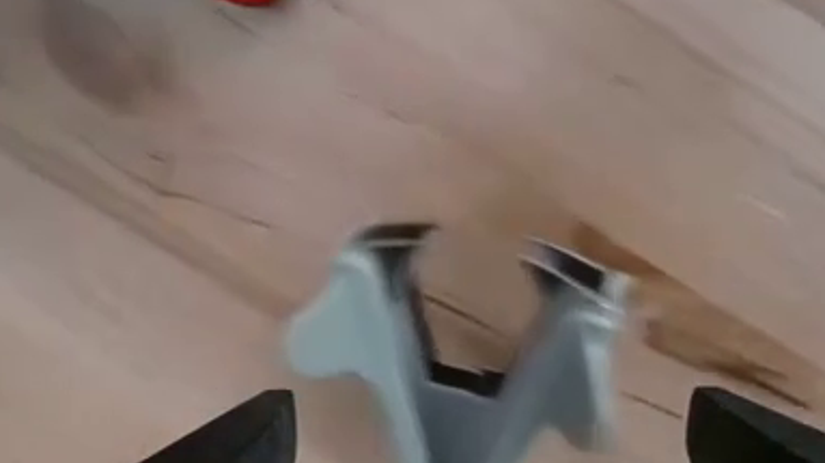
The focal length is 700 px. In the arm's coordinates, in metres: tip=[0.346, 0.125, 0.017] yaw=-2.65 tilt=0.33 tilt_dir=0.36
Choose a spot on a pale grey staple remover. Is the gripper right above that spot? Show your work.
Pale grey staple remover: at (464, 414)
Where the gripper would land: (512, 397)
Error right in the image ≈ -0.008 m
Error up in the image ≈ -0.005 m
Image right, in the arm's axes = (cos(yaw), sin(yaw)) = (cos(-2.65), sin(-2.65)) = (-0.882, -0.472)
Image up, in the arm's axes = (-sin(yaw), cos(yaw)) = (0.472, -0.882)
Move = error right × image right + error up × image up = -0.008 × (-0.882, -0.472) + (-0.005) × (0.472, -0.882) = (0.005, 0.008) m
Goal = tip + move = (0.346, 0.125) + (0.005, 0.008) = (0.351, 0.133) m
Distance to move = √(0.005² + 0.008²) = 0.009 m
Lined up (within 0.02 m)? 0.009 < 0.02, so yes
